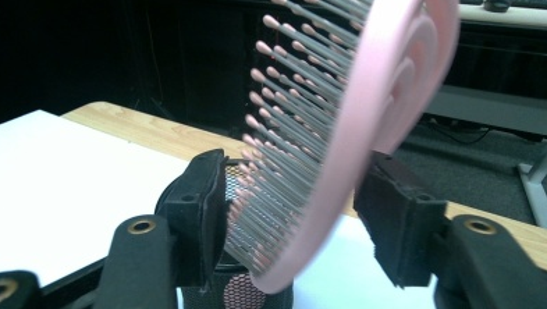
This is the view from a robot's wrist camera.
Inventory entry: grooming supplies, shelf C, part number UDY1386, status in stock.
Distance of the cup at pixel x=240, y=294 relative to point x=460, y=54 (metres)? -> Around 1.545 m.
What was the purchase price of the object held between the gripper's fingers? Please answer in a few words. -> The photo cannot show that.
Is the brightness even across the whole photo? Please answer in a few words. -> No, bright foreground and dark background.
What's the camera's distance to the cup at pixel x=240, y=294 (metres)? -> Around 0.170 m.
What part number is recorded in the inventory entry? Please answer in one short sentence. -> The recorded part number is UDY1386.
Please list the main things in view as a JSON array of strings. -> ["pink bristled brush", "black gripper fingers", "black mesh container", "white sheet", "light wooden tabletop"]
